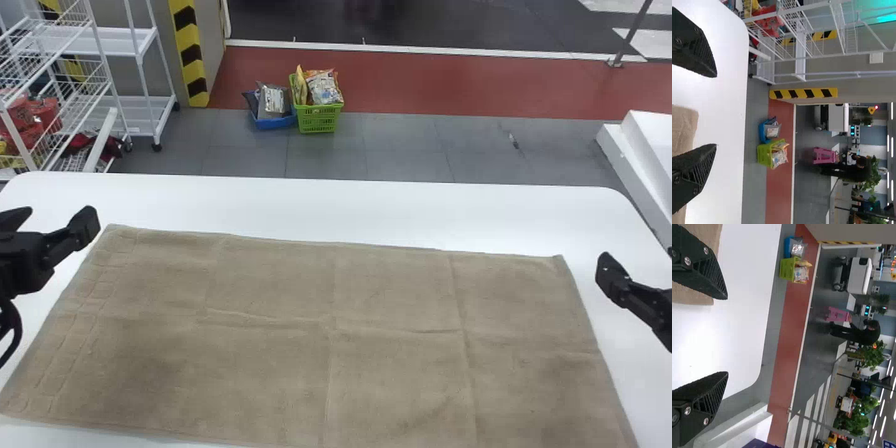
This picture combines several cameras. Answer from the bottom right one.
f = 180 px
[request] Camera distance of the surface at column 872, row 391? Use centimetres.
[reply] 1170.8
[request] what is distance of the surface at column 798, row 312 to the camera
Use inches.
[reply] 106.6
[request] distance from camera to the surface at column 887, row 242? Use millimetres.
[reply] 2259
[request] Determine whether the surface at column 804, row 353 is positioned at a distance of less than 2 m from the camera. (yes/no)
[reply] no
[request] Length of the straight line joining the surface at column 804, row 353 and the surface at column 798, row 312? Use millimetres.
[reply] 940
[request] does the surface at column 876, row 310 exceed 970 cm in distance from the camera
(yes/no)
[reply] yes
